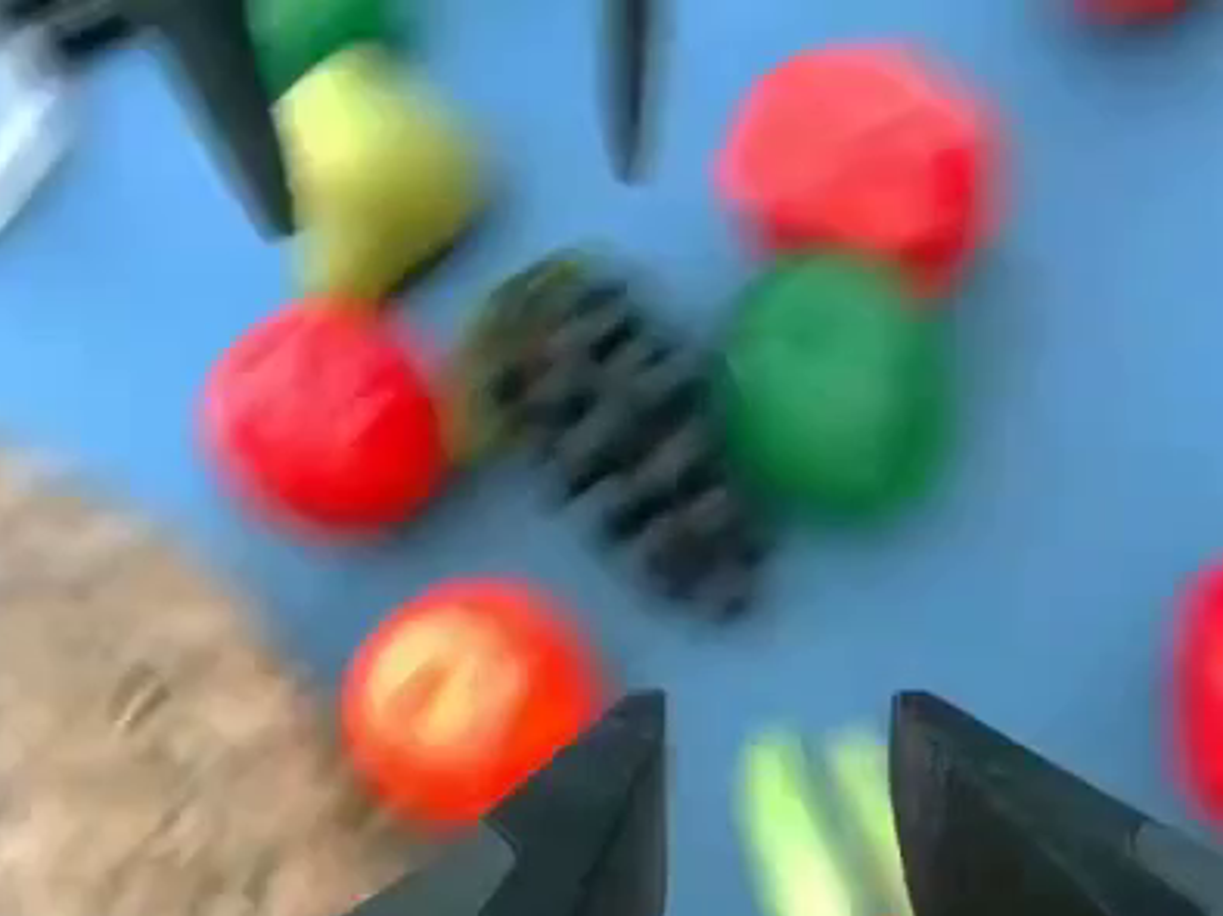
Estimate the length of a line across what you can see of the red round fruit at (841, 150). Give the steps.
Physical size ≈ 8.6 cm
Edge pixels: (736, 119), (995, 195)
Apparent size = √((995 − 736)² + (195 − 119)²) = 270 px
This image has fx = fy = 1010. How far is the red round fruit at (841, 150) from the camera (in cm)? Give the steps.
Depth = focal length × physical size ÷ apparent size = 1010 × 8.6 ÷ 270 = 32.2 cm
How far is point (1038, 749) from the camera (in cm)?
28.2
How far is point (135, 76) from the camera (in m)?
0.55
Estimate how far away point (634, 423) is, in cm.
32.0
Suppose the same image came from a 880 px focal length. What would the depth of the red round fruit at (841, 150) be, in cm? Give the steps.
Depth = focal length × physical size ÷ apparent size = 880 × 8.6 ÷ 270 = 28.0 cm
